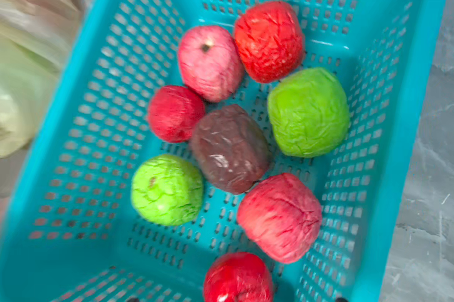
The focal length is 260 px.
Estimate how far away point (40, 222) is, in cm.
21.7
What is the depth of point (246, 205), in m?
0.220
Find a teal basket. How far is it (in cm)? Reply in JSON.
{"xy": [78, 256], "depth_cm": 25.0}
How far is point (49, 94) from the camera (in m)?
0.320
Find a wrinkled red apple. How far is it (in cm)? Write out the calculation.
Location: (237, 285)
Opposite edges: (203, 293), (273, 293)
Span in pixels = 273 − 203 = 70 px
Real span ≈ 5.8 cm
Distance from the camera = focal length × real span / span in pixels = 260 × 5.8 / 70 = 21.5 cm
